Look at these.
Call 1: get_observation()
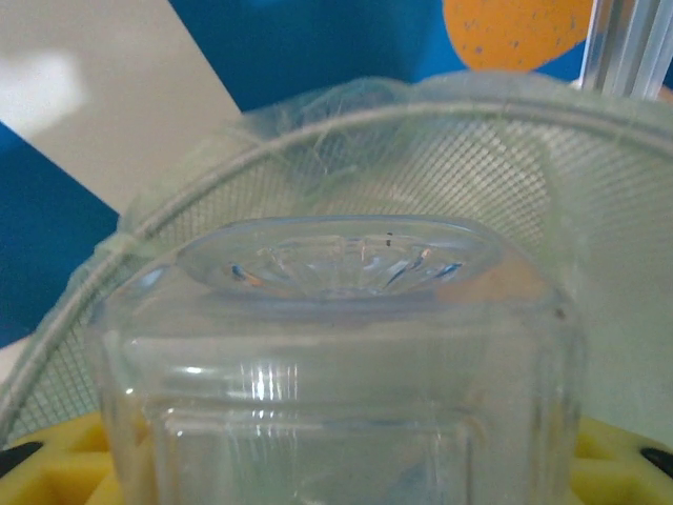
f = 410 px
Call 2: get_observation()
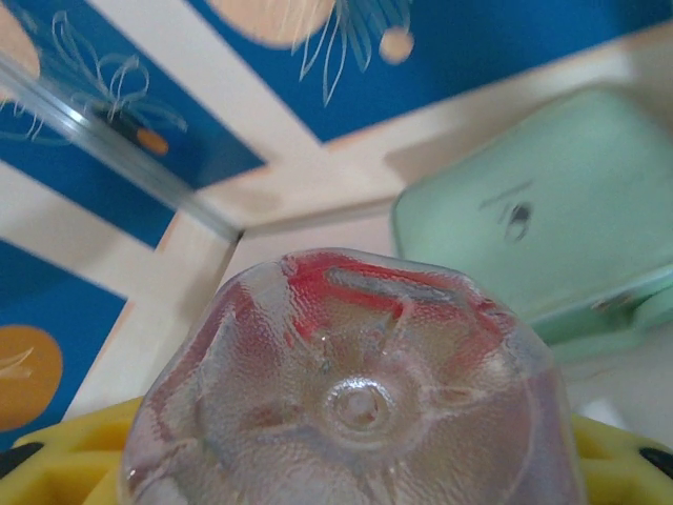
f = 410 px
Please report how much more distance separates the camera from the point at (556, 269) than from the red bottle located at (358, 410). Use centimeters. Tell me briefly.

Around 26.2 centimetres deeper.

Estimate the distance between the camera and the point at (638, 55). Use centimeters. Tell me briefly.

37.2 centimetres from the camera.

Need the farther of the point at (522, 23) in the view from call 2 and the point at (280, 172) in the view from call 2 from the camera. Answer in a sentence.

The point at (280, 172) in the view from call 2 lies farther out.

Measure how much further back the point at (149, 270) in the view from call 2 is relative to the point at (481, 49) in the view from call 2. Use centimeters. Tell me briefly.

Estimated 40.8 centimetres.

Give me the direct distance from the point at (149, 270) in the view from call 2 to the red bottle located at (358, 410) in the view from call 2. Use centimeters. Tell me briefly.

About 83.4 centimetres.

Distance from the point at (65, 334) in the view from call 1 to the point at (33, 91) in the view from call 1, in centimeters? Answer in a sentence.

That's roughly 15.5 centimetres.

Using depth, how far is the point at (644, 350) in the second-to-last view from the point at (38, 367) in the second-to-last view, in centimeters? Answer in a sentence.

It comes to 22.4 centimetres.

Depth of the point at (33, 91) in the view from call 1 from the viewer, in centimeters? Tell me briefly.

Roughly 23.0 centimetres from the viewpoint.

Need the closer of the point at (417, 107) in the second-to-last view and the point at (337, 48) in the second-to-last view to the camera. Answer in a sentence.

The point at (417, 107) in the second-to-last view sits closer.

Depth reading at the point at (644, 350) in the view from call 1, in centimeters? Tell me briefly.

Approximately 14.8 centimetres.

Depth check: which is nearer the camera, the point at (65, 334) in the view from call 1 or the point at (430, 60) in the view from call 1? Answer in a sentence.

The point at (65, 334) in the view from call 1 is closest.

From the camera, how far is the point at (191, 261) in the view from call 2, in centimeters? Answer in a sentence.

Its depth is about 88.9 centimetres.

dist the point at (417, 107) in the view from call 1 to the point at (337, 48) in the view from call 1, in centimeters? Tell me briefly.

~13.2 centimetres

